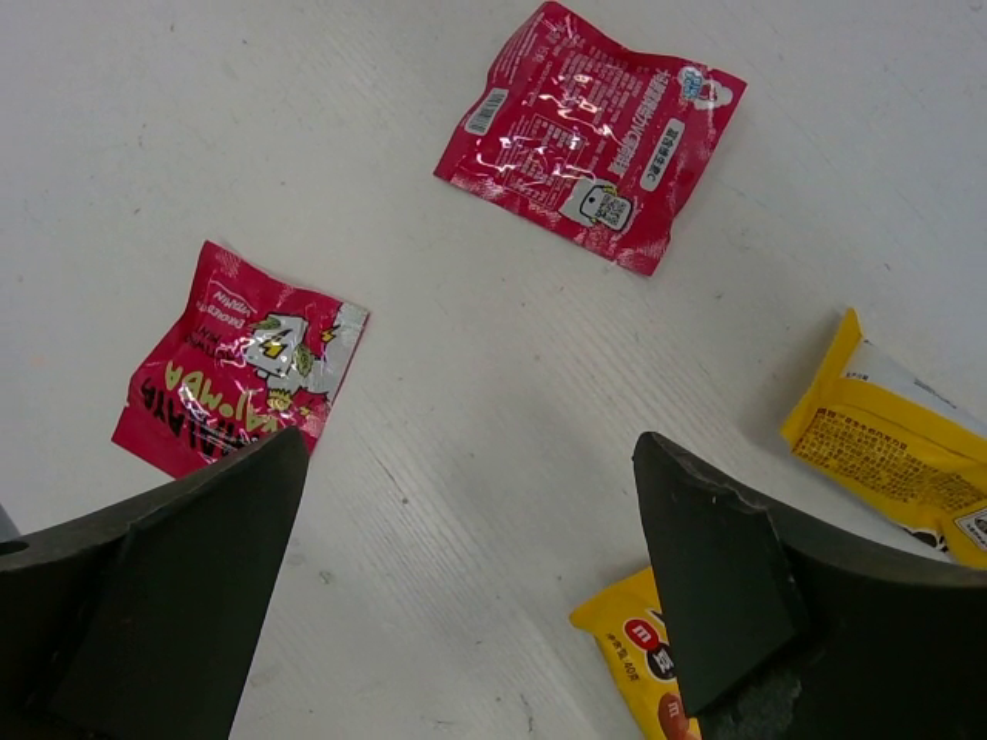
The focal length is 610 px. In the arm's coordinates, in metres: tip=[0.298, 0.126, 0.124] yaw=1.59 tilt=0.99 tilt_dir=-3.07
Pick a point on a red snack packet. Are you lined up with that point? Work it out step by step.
Red snack packet: pixel (591, 134)
Going straight down, the gripper lands at: (500, 444)
Error right in the picture ≈ 0.040 m
Error up in the picture ≈ 0.130 m
Picture right, in the arm's axes = (cos(yaw), sin(yaw)) = (cos(1.59), sin(1.59)) = (-0.019, 1.000)
Picture up, in the arm's axes = (-sin(yaw), cos(yaw)) = (-1.000, -0.019)
Move = error right × picture right + error up × picture up = 0.040 × (-0.019, 1.000) + 0.130 × (-1.000, -0.019) = (-0.131, 0.038) m
Target = tip + move = (0.298, 0.126) + (-0.131, 0.038) = (0.167, 0.164) m
Length of the move = √((-0.131)² + 0.038²) = 0.136 m
Lined up (within 0.02 m)? 0.136 ≥ 0.02, so no
